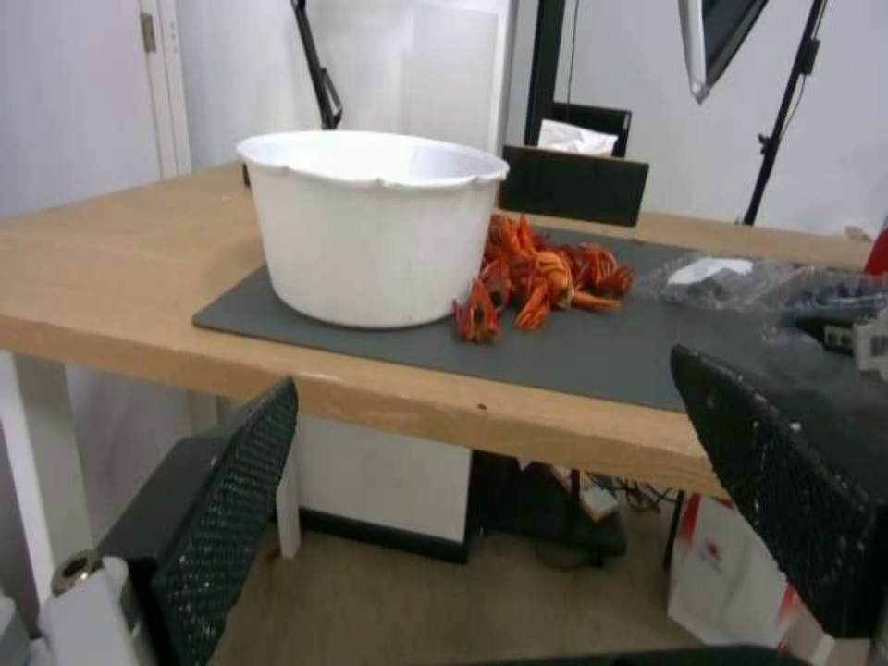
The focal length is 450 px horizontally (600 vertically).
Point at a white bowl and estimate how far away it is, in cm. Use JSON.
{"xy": [375, 220], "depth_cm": 30.4}
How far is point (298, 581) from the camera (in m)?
1.125
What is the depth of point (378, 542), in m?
1.223
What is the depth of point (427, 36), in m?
0.800
